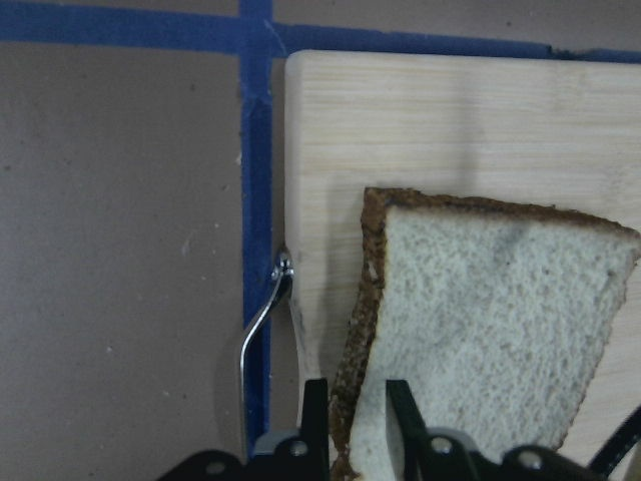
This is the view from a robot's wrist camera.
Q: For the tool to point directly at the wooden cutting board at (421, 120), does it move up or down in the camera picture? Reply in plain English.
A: Needs to go up.
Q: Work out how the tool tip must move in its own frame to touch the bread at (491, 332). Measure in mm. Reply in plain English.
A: 44 mm to the right, 29 mm up and 3 mm back in the gripper frame.
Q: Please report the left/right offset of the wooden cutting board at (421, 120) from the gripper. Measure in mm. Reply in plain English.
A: 19 mm to the right, roughly.
